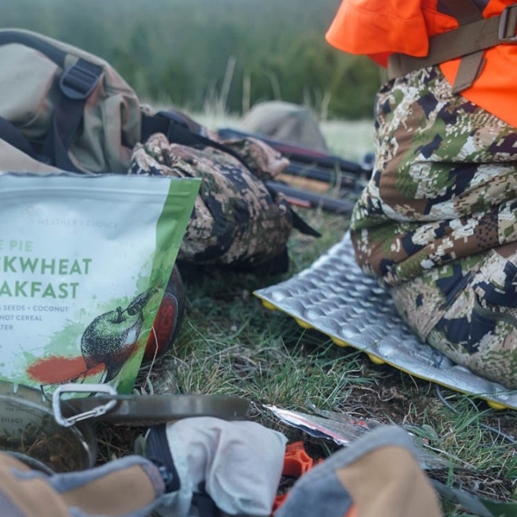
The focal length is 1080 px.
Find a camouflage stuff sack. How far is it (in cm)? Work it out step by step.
Position in the image: (225, 198)
Edge pixels: (151, 136), (283, 253)
Size in pixels = √((283 - 151)² + (253 - 136)²) = 176 px
Real size ≈ 16.1 cm
Depth = focal length · real size / size in pixels = 1080 · 16.1 / 176 = 98.8 cm
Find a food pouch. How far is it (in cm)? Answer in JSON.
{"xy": [51, 273], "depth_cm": 76.2}
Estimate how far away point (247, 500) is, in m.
0.696
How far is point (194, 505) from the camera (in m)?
0.698
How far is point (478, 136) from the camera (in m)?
0.851
